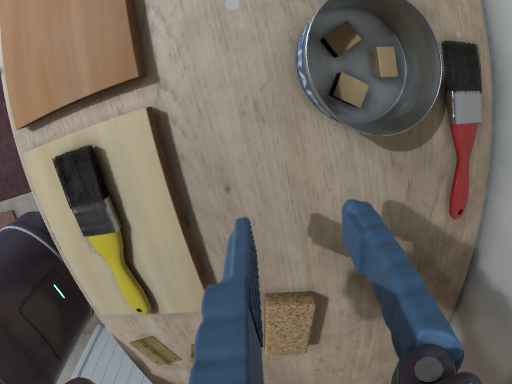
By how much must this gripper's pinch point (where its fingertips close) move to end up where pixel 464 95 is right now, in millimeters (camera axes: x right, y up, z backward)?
(233, 141, -17)

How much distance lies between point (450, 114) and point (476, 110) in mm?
40

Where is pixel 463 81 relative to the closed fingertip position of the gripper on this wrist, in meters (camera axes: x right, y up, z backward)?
(0.231, 0.156, -0.013)

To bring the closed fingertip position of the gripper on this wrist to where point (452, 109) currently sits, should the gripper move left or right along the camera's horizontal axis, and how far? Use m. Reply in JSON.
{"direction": "right", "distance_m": 0.218}

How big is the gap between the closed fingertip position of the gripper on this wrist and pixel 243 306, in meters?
0.09

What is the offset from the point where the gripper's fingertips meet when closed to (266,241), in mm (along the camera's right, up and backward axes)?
(13, -22, -95)

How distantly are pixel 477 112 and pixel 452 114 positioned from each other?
0.04 meters

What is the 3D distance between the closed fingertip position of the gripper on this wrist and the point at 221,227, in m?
0.09

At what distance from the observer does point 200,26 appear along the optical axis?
0.21 metres

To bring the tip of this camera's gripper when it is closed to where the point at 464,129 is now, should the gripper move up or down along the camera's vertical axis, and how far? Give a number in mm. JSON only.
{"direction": "up", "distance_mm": 105}

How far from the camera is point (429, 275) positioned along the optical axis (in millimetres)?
330

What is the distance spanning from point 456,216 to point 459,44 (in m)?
0.21

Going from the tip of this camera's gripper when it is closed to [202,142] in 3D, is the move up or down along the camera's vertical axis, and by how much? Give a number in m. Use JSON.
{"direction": "up", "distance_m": 0.082}

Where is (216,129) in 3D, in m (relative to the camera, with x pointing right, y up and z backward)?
(-0.038, 0.060, -0.248)

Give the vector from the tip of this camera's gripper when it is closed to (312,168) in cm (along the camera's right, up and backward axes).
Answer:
(5.9, 5.8, -6.4)

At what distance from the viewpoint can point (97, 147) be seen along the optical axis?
23.2cm

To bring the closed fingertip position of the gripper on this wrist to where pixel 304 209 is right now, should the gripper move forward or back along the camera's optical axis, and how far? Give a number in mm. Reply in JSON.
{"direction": "forward", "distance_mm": 81}

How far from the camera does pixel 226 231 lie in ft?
0.95

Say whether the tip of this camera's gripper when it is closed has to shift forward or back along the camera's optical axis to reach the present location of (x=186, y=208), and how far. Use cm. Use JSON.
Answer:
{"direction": "forward", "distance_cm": 7.7}

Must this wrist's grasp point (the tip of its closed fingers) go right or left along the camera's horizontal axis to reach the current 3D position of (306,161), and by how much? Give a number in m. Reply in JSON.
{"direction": "right", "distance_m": 0.052}
